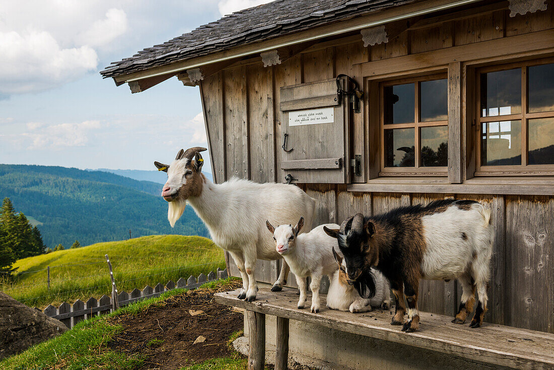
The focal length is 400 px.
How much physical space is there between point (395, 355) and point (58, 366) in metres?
4.25

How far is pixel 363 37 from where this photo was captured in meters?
3.67

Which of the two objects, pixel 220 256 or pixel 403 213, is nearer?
pixel 403 213

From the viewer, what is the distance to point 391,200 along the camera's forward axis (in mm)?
4117

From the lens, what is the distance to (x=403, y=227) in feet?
10.7

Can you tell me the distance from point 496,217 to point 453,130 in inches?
34.4

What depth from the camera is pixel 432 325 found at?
332cm

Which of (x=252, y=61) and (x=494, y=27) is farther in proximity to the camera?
(x=252, y=61)

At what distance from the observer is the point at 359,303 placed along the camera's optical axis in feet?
12.2

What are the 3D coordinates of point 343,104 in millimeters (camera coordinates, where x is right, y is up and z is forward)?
(727, 875, 4305)

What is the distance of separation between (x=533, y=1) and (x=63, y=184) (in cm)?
7965

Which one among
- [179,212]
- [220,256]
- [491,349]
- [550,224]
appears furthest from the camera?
[220,256]

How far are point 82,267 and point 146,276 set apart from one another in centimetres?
389

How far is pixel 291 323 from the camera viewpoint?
4922 mm

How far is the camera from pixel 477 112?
3.77 meters

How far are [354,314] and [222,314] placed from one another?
3514mm

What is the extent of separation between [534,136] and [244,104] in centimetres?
336

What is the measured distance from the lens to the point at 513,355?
269 centimetres

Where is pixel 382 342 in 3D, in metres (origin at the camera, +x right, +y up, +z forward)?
(1.11, -1.65, 4.15)

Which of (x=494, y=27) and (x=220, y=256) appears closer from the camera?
(x=494, y=27)

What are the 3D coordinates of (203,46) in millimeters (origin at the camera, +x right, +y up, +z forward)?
(-861, 1630, 4645)

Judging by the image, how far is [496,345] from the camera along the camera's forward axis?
289 centimetres

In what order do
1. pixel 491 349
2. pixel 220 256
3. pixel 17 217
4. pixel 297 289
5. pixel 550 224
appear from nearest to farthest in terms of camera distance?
pixel 491 349, pixel 550 224, pixel 297 289, pixel 220 256, pixel 17 217
